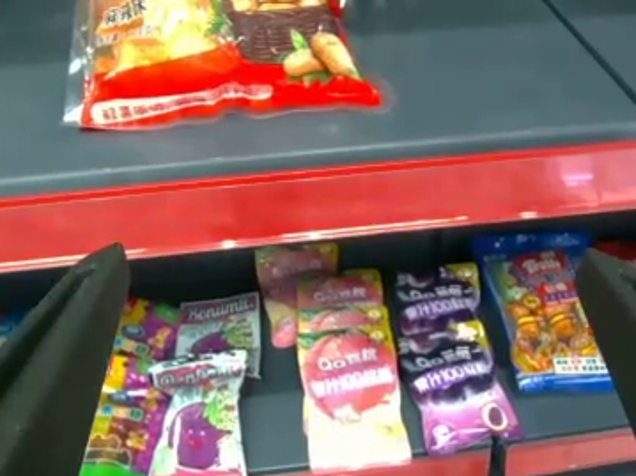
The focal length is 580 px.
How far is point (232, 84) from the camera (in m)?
0.33
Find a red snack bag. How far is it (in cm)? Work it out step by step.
Position in the image: (217, 36)
Endpoints: (89, 46), (346, 46)
Apparent size = 346 - 89 = 257 px
Actual size: about 14.9 cm
Depth = focal length * actual size / apparent size = 580 * 14.9 / 257 = 33.6 cm
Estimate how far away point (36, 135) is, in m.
0.33
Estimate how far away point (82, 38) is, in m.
0.34
